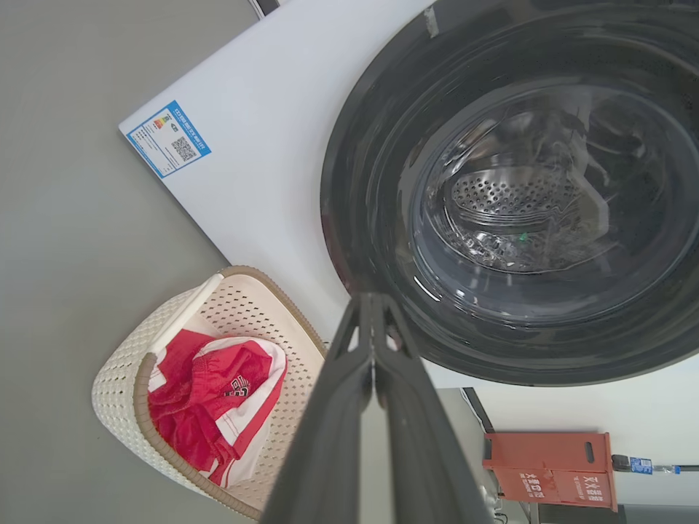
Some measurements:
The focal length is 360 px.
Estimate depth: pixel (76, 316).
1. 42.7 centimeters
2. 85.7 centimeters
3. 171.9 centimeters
1
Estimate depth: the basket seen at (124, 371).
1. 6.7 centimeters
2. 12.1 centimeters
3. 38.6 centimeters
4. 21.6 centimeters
3
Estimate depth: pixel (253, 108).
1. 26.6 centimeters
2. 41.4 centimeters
2
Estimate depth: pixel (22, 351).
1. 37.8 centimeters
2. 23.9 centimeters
1
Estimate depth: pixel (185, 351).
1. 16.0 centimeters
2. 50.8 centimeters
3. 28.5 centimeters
2
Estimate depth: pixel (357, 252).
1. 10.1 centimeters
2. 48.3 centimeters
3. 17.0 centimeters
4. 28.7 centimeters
2
